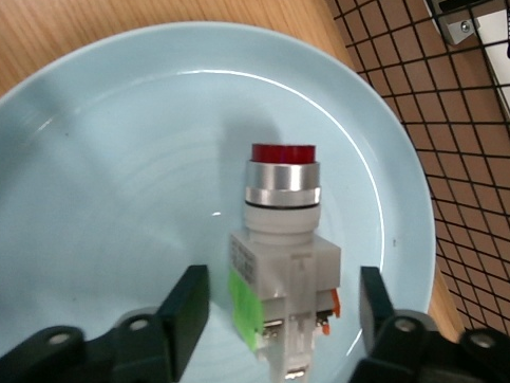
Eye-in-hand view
On which side, left or right, of the fingers is the plate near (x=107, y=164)?
Left.
Point the gripper at the plate: going by the camera picture, up or down?
Up.
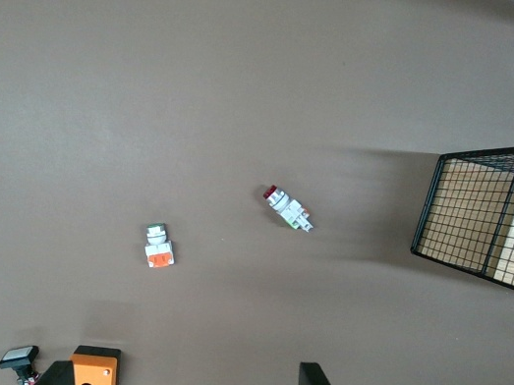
On which side, left or right, of the fingers is the orange box near (x=96, y=363)?
Left.
